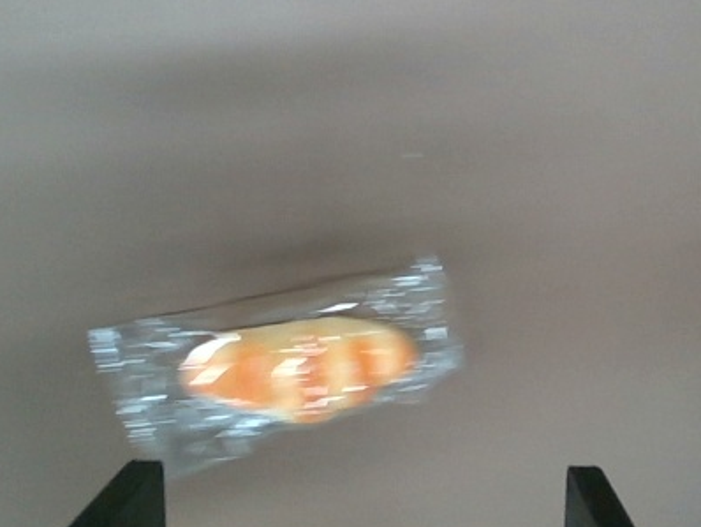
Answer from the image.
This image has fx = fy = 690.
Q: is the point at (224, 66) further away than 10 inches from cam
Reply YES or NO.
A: YES
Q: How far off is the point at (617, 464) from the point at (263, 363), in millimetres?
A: 294 millimetres
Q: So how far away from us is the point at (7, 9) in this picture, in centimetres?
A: 36.6 centimetres
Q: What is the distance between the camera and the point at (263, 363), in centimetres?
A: 44.8 centimetres
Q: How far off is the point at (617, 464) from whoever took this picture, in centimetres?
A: 53.1 centimetres
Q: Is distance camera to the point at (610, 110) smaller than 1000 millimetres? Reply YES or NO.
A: YES
